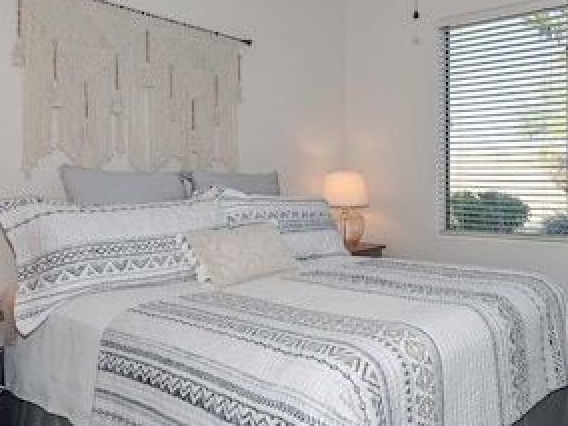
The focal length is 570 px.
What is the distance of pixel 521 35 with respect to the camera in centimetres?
341

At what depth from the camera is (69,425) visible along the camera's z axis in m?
2.19

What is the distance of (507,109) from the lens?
352 centimetres

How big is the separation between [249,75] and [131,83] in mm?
830

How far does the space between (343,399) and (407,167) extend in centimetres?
291

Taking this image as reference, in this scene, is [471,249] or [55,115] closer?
[55,115]

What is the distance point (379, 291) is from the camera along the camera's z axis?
216 cm

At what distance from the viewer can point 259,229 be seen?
106 inches

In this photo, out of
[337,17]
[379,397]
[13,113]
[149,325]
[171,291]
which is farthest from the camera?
[337,17]

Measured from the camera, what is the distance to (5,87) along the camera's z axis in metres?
2.85

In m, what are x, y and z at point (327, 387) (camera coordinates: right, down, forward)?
(0.11, 0.41, 1.37)

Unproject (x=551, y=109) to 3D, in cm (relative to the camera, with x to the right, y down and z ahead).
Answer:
(168, -65, 328)

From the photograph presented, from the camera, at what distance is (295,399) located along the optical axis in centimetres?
137

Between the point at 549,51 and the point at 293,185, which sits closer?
the point at 549,51

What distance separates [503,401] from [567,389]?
1.96 ft

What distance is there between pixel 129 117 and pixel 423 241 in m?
2.09

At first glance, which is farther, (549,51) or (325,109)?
(325,109)

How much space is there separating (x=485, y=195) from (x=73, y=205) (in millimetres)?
2482

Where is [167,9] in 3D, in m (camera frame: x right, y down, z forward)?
(-0.63, -1.17, 3.38)

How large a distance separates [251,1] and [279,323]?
2651 millimetres

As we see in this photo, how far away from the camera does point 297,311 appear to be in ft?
6.31

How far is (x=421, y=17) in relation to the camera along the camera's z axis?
153 inches

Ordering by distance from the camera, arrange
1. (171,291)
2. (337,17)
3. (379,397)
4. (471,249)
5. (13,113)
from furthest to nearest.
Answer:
(337,17) → (471,249) → (13,113) → (171,291) → (379,397)
